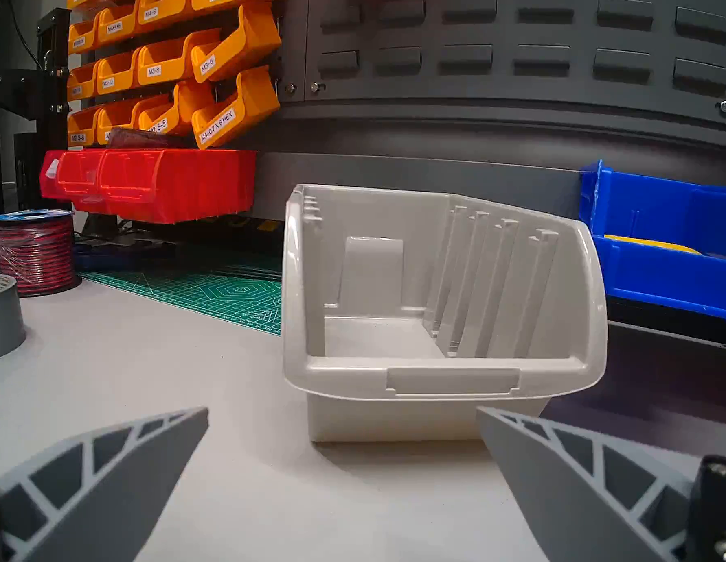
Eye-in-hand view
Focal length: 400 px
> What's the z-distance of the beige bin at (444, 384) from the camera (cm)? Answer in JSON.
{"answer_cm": 16.9}
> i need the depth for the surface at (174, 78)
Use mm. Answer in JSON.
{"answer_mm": 457}
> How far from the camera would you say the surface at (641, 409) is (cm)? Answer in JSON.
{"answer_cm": 26.3}
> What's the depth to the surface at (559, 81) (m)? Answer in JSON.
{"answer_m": 0.361}
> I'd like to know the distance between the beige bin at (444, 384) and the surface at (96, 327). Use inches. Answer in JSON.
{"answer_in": 12.4}
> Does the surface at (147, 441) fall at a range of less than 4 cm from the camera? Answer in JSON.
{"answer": false}
